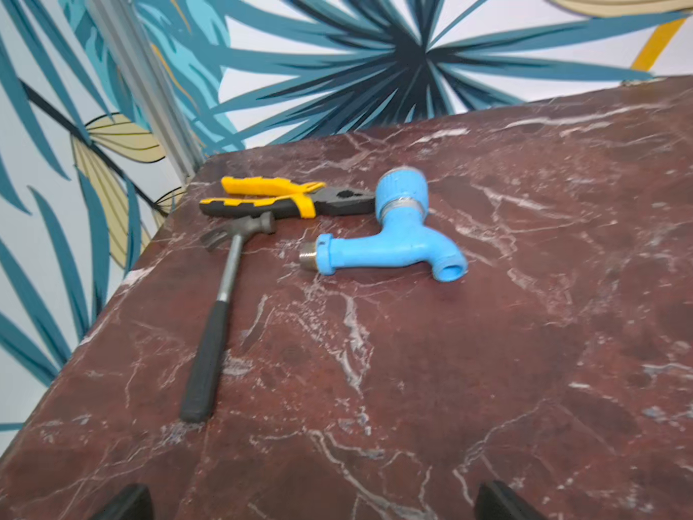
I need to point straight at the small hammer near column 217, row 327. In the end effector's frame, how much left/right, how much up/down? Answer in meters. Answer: 0.065 m to the left and 0.031 m down
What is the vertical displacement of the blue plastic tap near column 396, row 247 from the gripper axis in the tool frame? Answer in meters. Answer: 0.017 m up
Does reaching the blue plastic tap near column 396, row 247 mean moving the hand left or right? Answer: right
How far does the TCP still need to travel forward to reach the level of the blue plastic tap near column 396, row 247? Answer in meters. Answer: 0.153 m
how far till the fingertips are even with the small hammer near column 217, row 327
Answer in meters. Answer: 0.138 m
